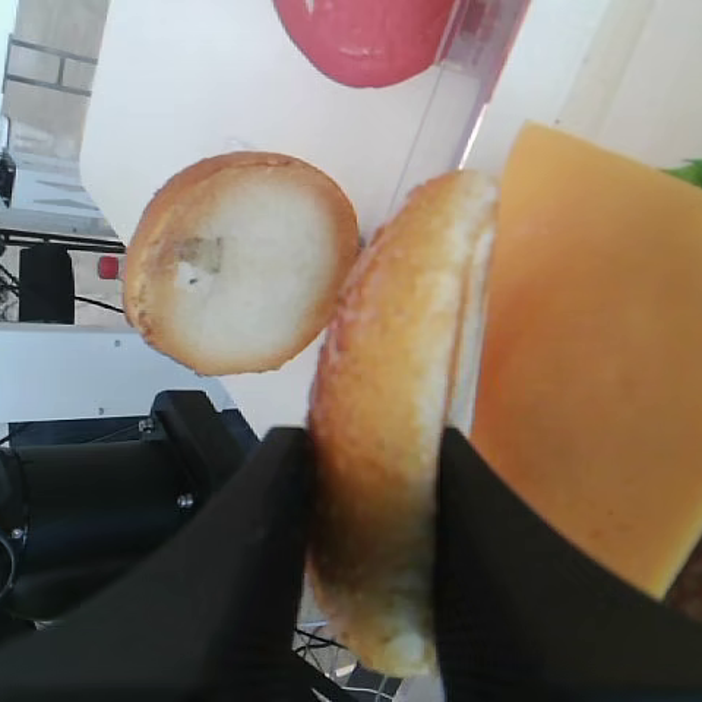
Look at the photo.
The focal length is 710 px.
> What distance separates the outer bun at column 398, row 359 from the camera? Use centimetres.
10.2 centimetres
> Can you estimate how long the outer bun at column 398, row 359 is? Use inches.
3.0 inches
